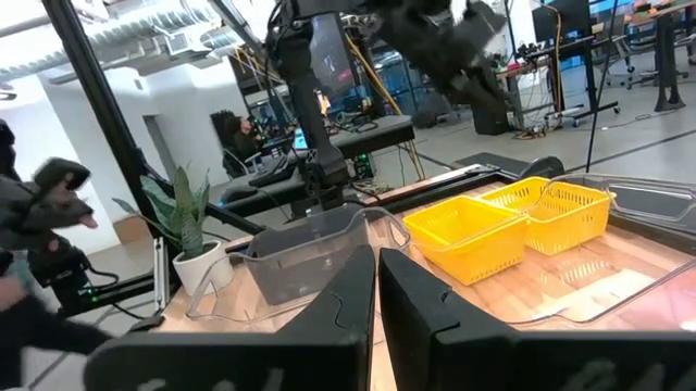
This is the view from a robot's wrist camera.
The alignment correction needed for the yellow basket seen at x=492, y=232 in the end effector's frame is 17.0 centimetres to the right and 13.9 centimetres down.
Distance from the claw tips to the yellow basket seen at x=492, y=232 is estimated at 37.0 centimetres.
